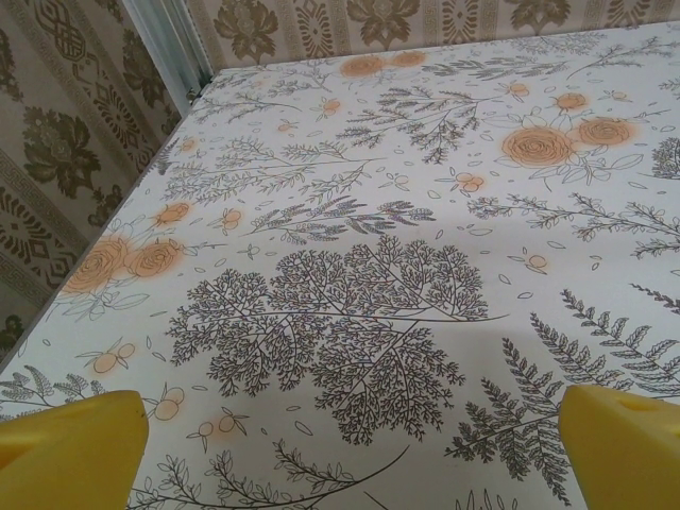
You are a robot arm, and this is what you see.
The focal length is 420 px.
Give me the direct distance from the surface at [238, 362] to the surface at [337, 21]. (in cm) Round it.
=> About 36 cm.
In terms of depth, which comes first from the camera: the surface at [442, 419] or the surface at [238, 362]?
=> The surface at [442, 419] is closest.
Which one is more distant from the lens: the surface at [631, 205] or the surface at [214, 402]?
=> The surface at [631, 205], it's more distant.
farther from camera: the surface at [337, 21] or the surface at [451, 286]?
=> The surface at [337, 21] sits farther back.
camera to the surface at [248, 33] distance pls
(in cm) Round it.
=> Around 43 cm.
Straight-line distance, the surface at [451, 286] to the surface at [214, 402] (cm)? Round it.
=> Close to 12 cm.
